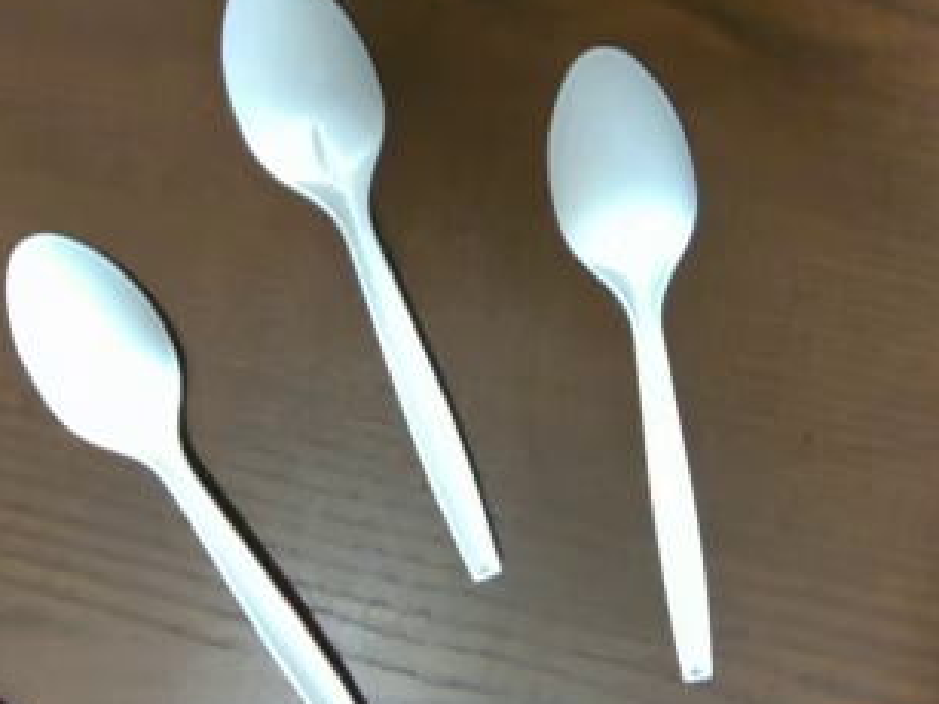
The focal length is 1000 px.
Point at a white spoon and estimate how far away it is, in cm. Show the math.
Position in the image: (619, 154)
Edges: (603, 47), (693, 680)
Size in the image = √((693 − 603)² + (680 − 47)²) = 639 px
Physical size ≈ 17.0 cm
Distance = focal length × physical size ÷ size in the image = 1000 × 17.0 ÷ 639 = 26.6 cm
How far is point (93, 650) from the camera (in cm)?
27.0
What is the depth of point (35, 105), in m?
0.255
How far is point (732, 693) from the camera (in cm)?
27.5
